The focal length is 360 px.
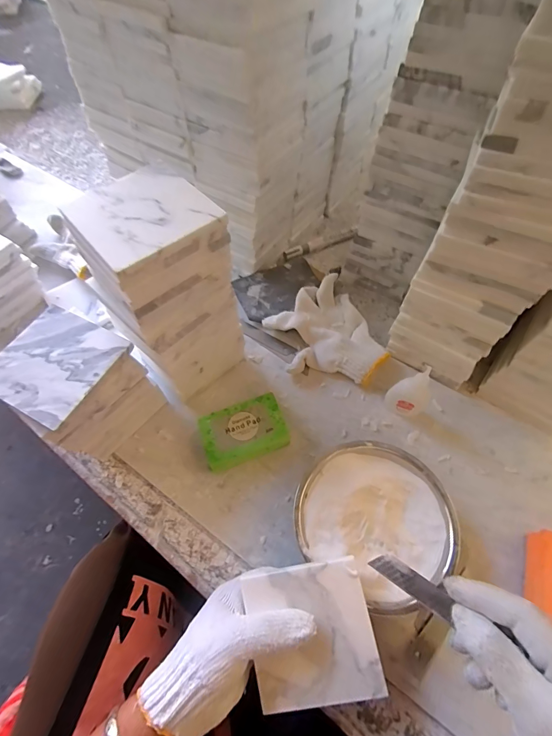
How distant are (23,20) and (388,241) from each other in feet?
4.968

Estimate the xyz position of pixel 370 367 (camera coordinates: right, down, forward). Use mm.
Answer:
(115, -1, 451)

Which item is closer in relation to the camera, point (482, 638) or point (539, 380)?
point (482, 638)

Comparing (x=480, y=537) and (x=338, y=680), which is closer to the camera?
(x=338, y=680)

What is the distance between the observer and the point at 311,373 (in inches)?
18.66

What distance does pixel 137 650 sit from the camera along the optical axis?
32.4cm

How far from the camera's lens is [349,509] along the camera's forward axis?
0.347m

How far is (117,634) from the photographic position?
0.322m

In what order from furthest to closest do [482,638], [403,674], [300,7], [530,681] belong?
[300,7], [403,674], [482,638], [530,681]

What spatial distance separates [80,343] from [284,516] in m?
0.269

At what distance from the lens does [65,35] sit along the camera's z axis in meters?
0.449

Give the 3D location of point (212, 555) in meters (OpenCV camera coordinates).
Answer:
(-0.066, 0.194, 0.373)

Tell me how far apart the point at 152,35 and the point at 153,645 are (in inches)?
23.80

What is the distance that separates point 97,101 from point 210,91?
22.1 centimetres

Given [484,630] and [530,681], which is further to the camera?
[484,630]

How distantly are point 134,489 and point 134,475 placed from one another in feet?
0.054

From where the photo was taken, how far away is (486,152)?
0.260 metres

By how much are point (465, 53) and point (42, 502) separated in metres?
1.439

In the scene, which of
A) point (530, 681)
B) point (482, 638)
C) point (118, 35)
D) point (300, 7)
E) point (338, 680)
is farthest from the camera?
point (118, 35)

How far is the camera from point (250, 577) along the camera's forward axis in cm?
31.3

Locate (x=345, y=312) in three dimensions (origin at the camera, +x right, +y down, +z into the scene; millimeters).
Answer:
(94, -76, 503)

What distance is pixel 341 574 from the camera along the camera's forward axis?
304 millimetres

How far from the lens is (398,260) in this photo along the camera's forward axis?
0.503 meters
